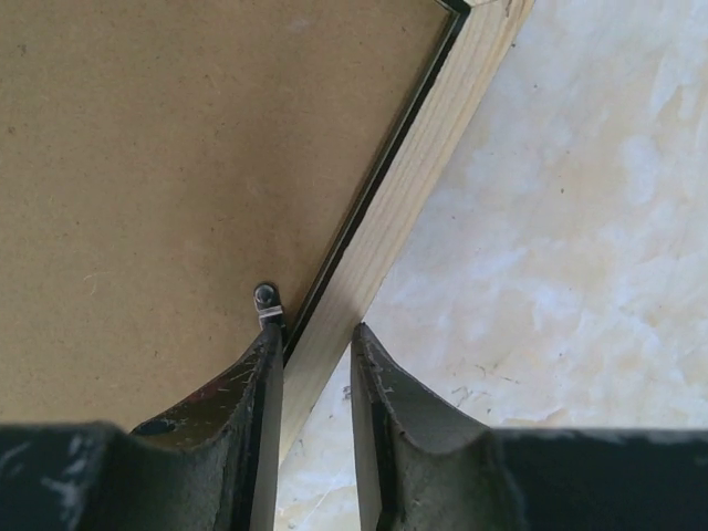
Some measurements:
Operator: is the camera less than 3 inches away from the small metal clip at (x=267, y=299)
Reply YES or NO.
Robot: NO.
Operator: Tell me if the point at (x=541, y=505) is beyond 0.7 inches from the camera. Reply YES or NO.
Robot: YES.
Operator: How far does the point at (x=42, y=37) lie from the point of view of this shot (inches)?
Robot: About 4.5 inches.
